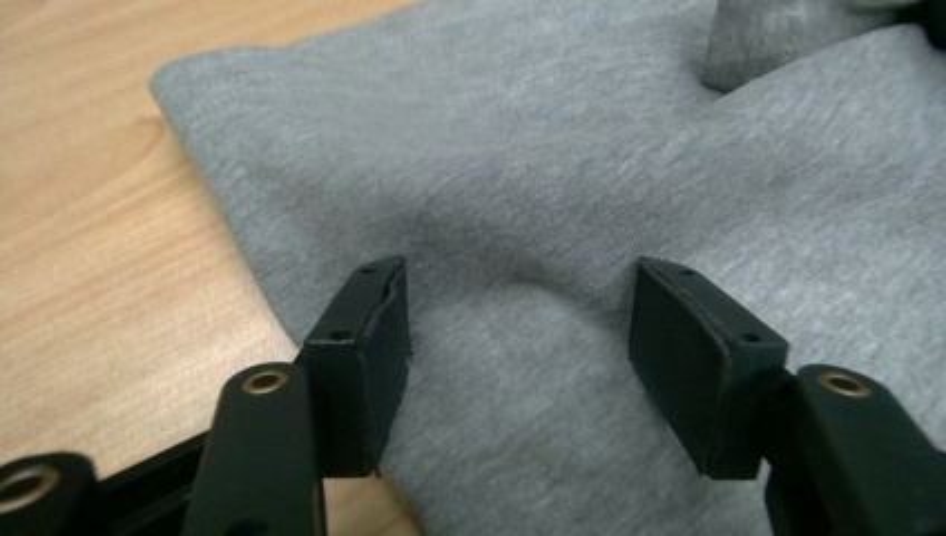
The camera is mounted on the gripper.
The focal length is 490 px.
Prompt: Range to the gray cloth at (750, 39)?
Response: It's 0.119 metres away.

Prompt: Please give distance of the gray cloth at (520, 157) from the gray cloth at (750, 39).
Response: It comes to 0.072 metres.

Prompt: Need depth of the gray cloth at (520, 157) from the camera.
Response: 0.098 metres.

